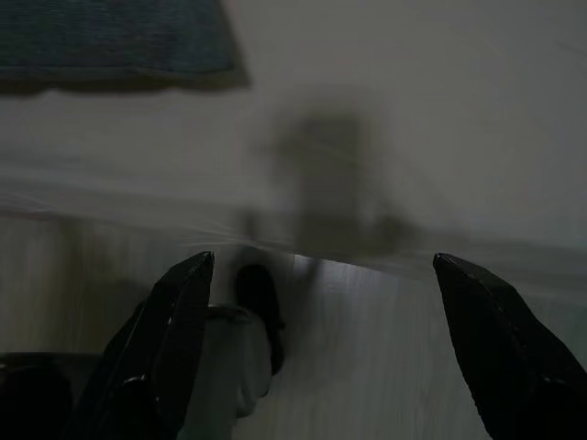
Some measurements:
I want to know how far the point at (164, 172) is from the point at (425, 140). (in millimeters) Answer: 152 millimeters
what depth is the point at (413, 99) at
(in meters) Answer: 0.217 meters
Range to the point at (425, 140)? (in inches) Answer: 8.5 inches
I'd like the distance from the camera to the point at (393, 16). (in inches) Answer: 8.8 inches
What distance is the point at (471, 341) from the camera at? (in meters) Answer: 0.089 meters
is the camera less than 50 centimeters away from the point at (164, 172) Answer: yes
